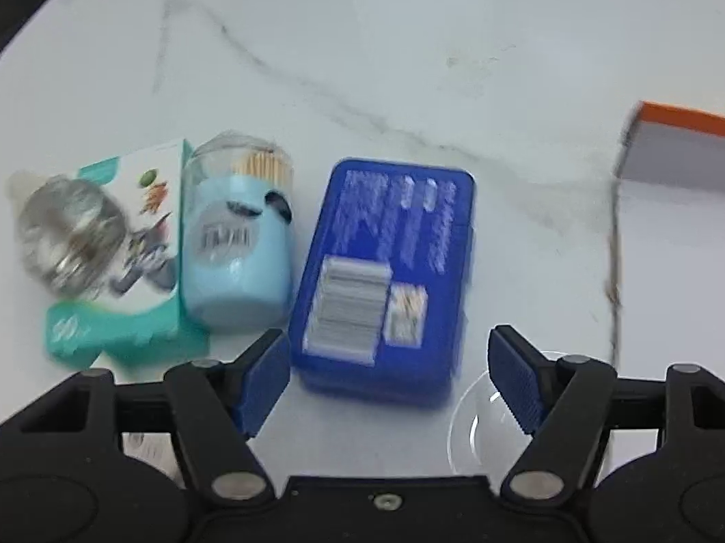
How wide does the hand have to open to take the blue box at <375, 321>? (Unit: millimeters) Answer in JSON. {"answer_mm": 57}
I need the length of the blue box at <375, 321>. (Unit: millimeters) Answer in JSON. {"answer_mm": 89}
